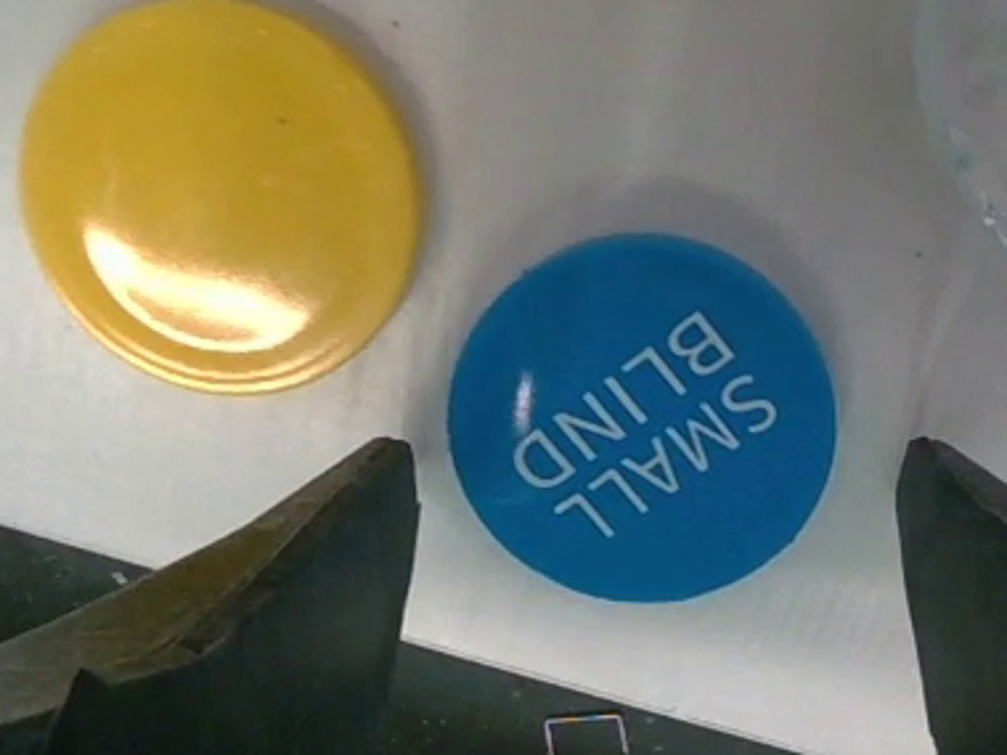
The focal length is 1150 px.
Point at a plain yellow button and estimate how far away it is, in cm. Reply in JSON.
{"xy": [218, 168], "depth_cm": 13.9}
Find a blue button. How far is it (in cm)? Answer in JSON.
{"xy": [639, 388], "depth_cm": 14.6}
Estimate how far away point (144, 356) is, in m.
0.147
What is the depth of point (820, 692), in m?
0.163
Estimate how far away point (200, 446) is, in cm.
15.4
